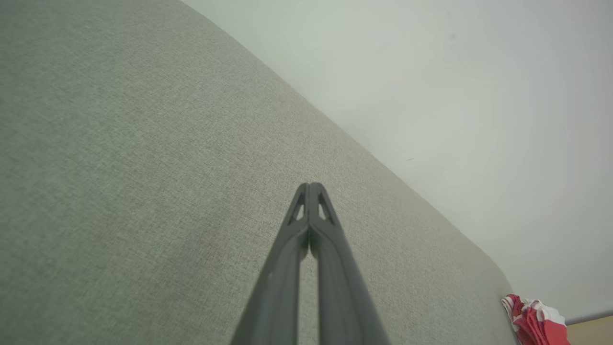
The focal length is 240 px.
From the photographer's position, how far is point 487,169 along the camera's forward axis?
0.603 metres

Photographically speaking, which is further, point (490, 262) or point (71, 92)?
point (490, 262)

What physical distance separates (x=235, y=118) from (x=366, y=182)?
20.0 cm

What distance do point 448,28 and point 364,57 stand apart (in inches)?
6.45

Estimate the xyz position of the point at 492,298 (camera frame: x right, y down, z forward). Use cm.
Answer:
(33.7, 24.0, 40.9)

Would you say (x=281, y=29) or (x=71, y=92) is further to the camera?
(x=281, y=29)

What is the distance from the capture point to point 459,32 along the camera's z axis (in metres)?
0.438

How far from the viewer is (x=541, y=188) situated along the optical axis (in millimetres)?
609

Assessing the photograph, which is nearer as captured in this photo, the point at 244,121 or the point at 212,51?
the point at 244,121

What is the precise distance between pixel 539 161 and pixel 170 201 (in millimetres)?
793

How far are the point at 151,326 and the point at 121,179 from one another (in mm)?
88

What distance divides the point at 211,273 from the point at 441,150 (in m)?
0.610

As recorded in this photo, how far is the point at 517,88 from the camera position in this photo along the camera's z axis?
47.9 centimetres

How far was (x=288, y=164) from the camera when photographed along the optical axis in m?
0.247

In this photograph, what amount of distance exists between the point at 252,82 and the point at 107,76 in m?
0.158

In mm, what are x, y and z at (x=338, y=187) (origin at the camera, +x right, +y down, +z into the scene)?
(38, 25, 277)

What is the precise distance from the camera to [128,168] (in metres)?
0.152

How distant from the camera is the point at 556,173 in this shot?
22.75 inches

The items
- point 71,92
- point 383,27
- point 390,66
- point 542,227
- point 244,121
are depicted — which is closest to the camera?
point 71,92

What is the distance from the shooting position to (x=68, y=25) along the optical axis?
7.40 inches

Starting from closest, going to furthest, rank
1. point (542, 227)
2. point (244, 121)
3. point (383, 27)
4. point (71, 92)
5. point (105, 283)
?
point (105, 283), point (71, 92), point (244, 121), point (383, 27), point (542, 227)

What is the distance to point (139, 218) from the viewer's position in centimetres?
14.0

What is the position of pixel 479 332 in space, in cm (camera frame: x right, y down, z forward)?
(23.3, 22.6, 30.3)
